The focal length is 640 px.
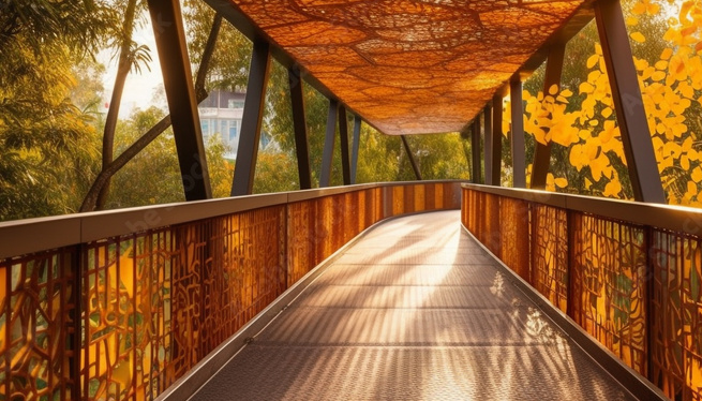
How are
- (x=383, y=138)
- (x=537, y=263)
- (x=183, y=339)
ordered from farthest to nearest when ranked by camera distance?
(x=383, y=138)
(x=537, y=263)
(x=183, y=339)

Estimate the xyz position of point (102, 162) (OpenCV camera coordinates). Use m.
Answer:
(-4.52, -0.69, 11.91)

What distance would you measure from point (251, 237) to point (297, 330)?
2.15 ft

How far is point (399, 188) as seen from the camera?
17235mm

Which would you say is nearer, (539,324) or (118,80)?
(539,324)

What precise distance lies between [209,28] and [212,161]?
4.73 meters

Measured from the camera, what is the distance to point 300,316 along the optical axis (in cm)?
440

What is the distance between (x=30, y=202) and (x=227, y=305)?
3.76m

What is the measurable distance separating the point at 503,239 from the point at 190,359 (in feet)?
15.2

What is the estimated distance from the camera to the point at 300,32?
577 cm

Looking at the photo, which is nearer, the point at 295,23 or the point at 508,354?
the point at 508,354

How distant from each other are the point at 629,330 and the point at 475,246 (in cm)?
642

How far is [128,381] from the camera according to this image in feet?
7.46

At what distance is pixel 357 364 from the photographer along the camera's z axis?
10.4ft

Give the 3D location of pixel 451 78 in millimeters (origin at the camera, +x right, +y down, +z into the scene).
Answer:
(1359, -1634, 8491)

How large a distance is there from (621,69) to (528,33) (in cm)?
182

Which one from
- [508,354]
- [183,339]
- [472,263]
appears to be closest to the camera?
[183,339]

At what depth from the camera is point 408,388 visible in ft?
9.06

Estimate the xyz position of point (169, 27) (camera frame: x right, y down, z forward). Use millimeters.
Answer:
(-1033, -992, 3726)

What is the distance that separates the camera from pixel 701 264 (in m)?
2.12

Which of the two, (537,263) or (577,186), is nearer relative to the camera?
(537,263)

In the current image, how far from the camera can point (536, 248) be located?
4904 mm

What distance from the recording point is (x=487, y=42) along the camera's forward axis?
6.22 metres
